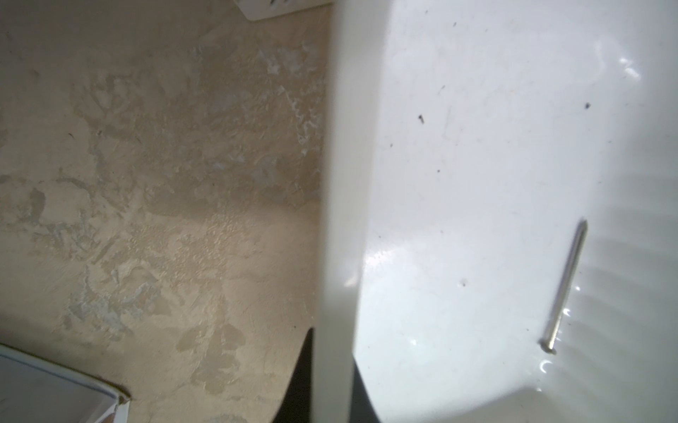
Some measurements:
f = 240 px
Q1. What is the depth value of the point at (172, 112)?
A) 30 mm
B) 48 mm
C) 77 mm
D) 124 mm
A1. D) 124 mm

Q2. Say the depth of the point at (578, 83).
A) 57 mm
B) 105 mm
A2. B) 105 mm

Q3. Does the gap between the lens and the point at (95, 371) exceed 100 mm?
A) No
B) Yes
A3. B) Yes

Q4. I'd like the distance from the camera to the point at (471, 146).
A) 373 mm
B) 112 mm
C) 205 mm
D) 62 mm
A4. B) 112 mm

Q5. Check whether the distance from the camera to the point at (544, 255) is below 200 mm.
A) Yes
B) No
A5. A) Yes

Q6. Please determine how far apart the point at (578, 83) and the point at (172, 112) are.
A) 194 mm
B) 100 mm
C) 27 mm
D) 52 mm
A6. A) 194 mm

Q7. Find the real distance, not the image one, between the point at (95, 371) and the point at (544, 255).
A) 297 mm
B) 152 mm
C) 581 mm
D) 77 mm
A7. A) 297 mm

Q8. Judge whether the point at (599, 285) lies more than 200 mm away from the camera.
A) No
B) Yes
A8. A) No

